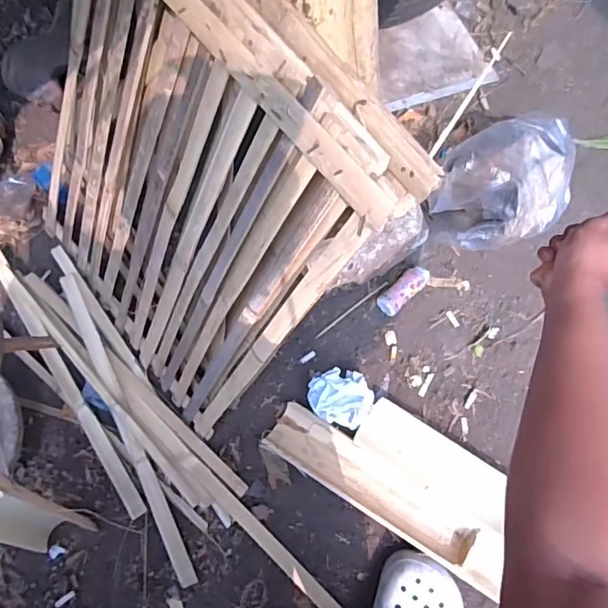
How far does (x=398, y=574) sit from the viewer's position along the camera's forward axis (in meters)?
0.633

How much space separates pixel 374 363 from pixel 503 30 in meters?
0.670

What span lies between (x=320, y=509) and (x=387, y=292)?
1.103ft

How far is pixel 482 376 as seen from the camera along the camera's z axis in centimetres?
75.2

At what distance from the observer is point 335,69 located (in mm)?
438

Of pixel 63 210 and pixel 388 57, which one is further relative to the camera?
pixel 388 57

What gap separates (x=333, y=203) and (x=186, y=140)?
20.7cm

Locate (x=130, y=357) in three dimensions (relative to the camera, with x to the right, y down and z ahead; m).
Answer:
(-0.267, 0.084, 0.787)

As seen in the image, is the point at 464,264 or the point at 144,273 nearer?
the point at 144,273

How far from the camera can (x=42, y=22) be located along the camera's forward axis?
107.1 cm

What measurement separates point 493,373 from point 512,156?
12.47 inches

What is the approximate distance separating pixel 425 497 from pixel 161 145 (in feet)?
1.885

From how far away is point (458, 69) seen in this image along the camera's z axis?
0.936m

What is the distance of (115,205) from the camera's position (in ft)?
2.323

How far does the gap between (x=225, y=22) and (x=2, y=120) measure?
719 mm

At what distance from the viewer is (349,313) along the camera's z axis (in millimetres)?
797

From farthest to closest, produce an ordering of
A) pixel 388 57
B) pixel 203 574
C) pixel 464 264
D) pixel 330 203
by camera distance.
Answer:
pixel 388 57 > pixel 464 264 > pixel 203 574 > pixel 330 203

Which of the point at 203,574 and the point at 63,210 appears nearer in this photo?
the point at 203,574

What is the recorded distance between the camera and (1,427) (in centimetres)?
71.9

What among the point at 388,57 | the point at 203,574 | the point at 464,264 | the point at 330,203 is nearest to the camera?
the point at 330,203

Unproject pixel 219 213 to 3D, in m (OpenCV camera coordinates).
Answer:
(-0.091, -0.097, 0.555)

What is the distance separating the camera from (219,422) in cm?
76.2

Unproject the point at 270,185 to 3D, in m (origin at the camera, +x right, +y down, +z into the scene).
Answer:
(-0.031, -0.112, 0.489)
